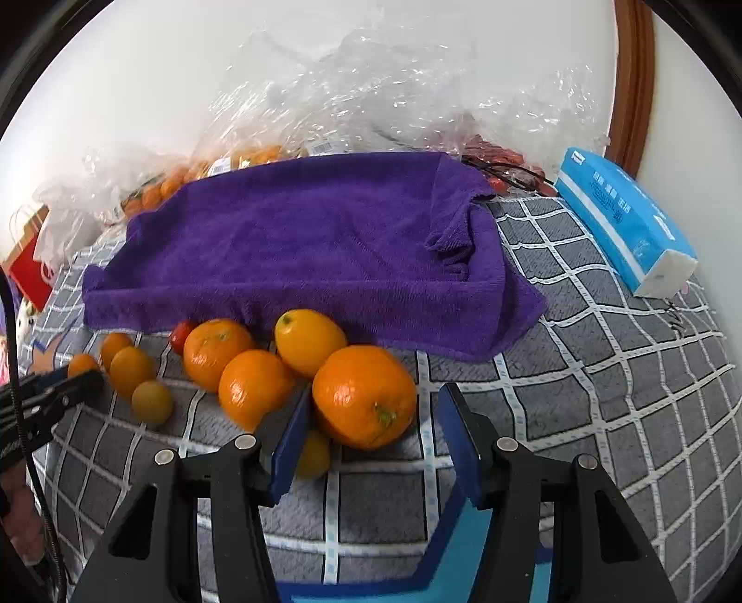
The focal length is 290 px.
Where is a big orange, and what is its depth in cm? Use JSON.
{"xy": [364, 397], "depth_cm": 9.8}
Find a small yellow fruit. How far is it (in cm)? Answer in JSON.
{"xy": [312, 454], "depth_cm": 10.3}
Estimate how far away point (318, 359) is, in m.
0.12
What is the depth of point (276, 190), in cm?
28.1
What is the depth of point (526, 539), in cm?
3.7
